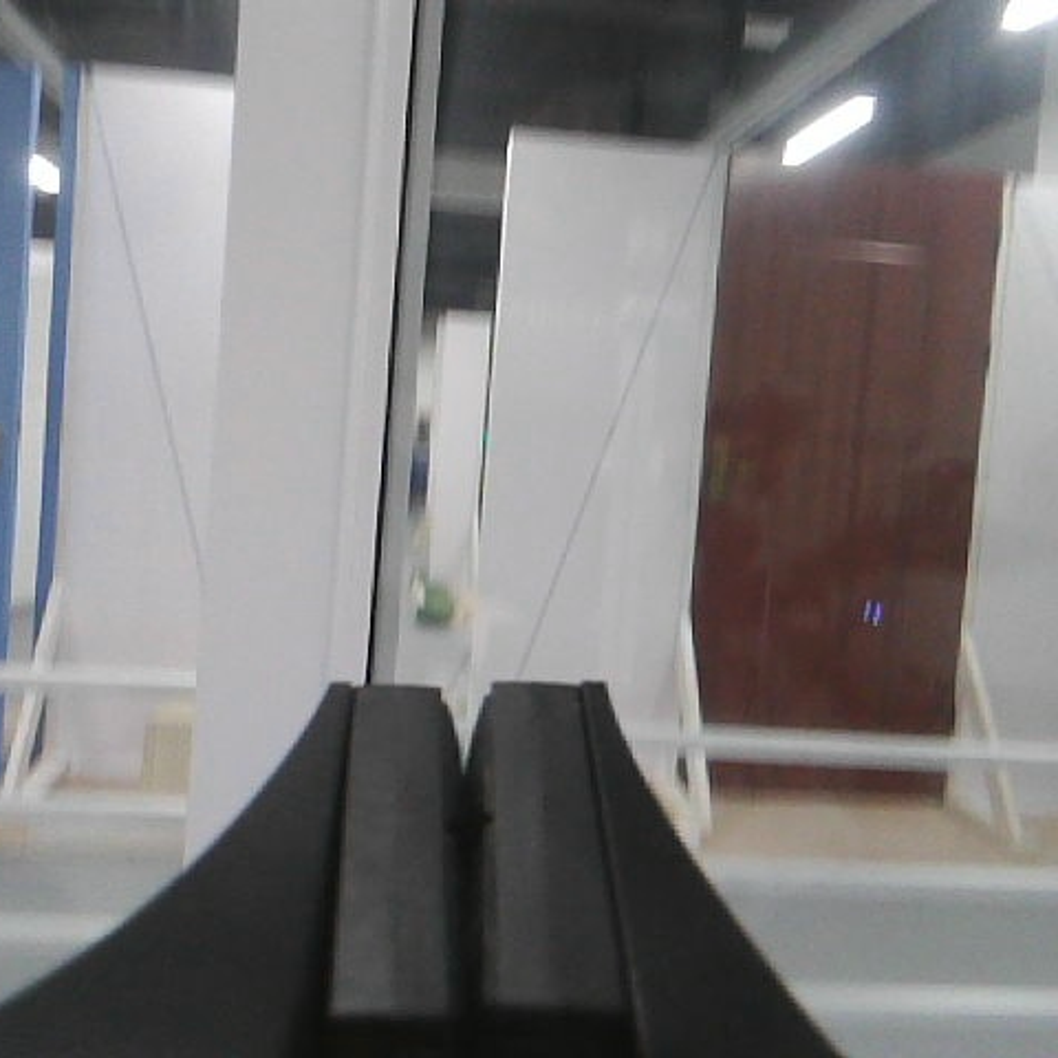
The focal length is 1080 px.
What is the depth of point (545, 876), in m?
0.082
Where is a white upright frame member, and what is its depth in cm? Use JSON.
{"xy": [298, 397], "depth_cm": 43.7}
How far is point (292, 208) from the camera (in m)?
0.436
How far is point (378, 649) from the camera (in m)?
0.457
